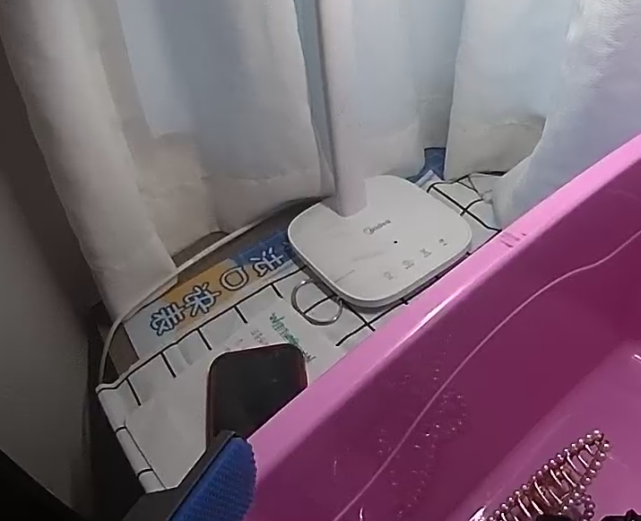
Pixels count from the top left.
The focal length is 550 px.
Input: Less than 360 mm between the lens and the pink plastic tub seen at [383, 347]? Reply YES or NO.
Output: YES
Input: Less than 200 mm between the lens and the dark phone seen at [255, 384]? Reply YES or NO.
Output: NO
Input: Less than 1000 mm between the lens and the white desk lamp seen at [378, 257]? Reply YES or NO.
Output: YES
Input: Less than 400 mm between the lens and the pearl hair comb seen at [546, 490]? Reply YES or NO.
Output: YES
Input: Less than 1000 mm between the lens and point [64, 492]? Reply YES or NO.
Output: YES
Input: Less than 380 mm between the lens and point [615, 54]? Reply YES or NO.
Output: YES
